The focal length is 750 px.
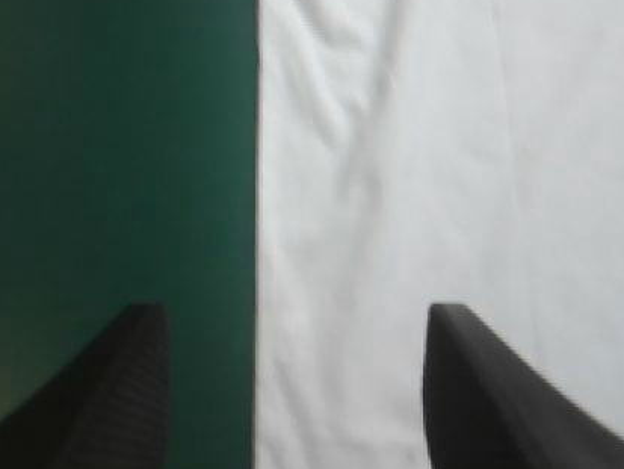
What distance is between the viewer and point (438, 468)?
115 mm

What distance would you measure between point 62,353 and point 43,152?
0.089 m

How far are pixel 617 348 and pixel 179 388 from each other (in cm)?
18.4

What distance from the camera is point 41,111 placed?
0.336 meters

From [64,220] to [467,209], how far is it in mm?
179

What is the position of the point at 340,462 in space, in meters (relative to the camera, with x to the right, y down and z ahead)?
(0.011, 0.092, 0.316)

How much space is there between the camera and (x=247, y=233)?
1.084 feet

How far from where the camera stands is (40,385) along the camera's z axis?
1.045ft

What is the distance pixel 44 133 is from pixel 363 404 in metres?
0.184

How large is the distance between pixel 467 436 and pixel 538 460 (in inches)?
0.89

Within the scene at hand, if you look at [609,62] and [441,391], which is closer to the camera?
[441,391]

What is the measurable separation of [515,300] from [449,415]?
232 millimetres

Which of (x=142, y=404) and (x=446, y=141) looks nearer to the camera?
(x=142, y=404)

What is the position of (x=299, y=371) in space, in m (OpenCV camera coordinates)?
(-0.005, 0.057, 0.323)

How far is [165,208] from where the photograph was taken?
0.334m

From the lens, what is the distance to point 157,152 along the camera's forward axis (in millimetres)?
337

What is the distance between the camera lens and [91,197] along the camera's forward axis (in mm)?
331

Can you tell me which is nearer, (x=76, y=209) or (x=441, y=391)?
(x=441, y=391)

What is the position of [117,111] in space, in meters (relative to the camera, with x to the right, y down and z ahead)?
(-0.090, -0.057, 0.338)

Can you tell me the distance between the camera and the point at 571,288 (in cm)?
33.0

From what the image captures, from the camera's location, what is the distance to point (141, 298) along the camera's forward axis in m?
0.324
